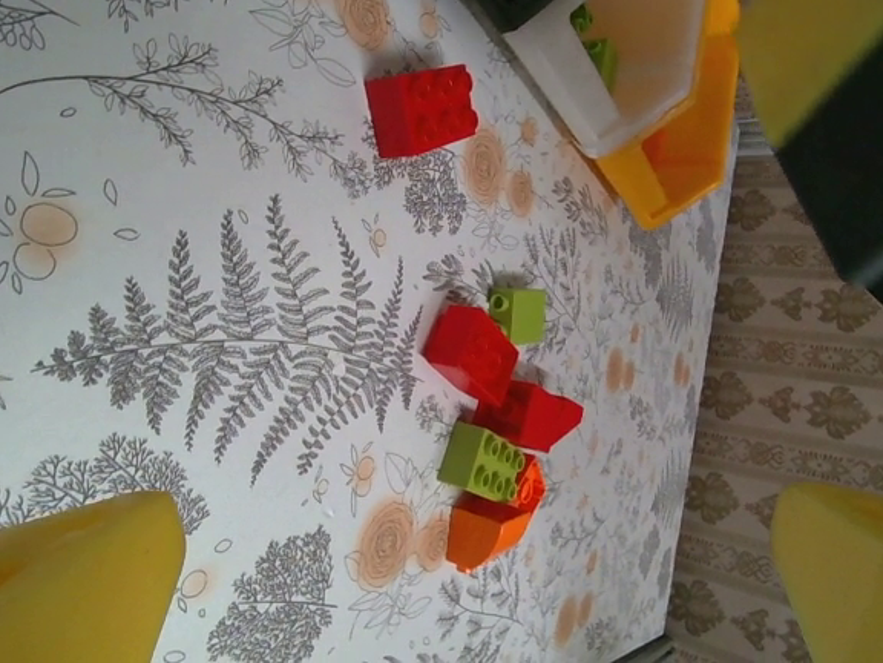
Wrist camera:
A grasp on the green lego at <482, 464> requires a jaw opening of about 30 millimetres.
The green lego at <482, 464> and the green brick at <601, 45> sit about 254 millimetres from each other.
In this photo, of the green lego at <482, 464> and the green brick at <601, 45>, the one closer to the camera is the green lego.
